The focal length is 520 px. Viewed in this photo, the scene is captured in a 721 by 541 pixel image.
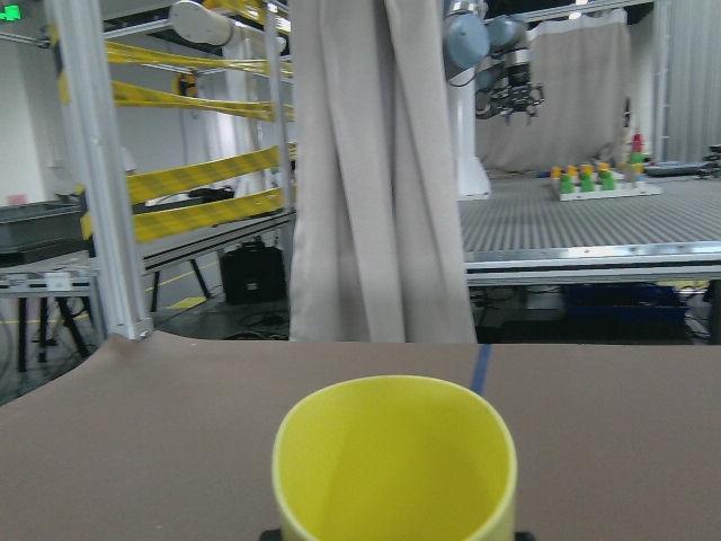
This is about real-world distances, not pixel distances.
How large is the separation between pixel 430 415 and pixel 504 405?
0.219 m

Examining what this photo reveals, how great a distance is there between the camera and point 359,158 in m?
0.980

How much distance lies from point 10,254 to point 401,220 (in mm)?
1242

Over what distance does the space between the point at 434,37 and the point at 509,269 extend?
0.458 meters

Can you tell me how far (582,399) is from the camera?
0.373 m

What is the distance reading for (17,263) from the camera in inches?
61.57

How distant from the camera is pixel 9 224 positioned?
1532 millimetres

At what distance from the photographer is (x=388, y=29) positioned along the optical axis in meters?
0.959

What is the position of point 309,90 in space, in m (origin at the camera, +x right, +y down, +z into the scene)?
(-0.099, -0.350, 1.003)

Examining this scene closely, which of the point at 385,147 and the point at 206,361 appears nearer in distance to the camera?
the point at 206,361

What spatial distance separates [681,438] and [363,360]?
257 mm

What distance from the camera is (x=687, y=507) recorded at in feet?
0.843

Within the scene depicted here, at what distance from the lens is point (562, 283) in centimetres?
101.8

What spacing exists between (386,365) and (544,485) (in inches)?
7.81

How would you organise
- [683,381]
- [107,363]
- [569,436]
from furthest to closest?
[107,363], [683,381], [569,436]

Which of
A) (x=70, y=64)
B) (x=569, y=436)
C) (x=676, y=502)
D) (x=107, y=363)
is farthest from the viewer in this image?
(x=107, y=363)

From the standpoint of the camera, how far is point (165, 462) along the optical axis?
34.7 centimetres

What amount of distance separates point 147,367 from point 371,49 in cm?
69.7

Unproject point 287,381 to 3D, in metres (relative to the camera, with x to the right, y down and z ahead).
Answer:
(-0.064, 0.094, 0.456)

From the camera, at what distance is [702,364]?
40.6 cm

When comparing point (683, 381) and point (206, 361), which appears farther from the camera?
point (206, 361)

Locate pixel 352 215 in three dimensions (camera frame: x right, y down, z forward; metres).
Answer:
(-0.017, -0.111, 1.007)

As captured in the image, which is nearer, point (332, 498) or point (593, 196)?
point (332, 498)
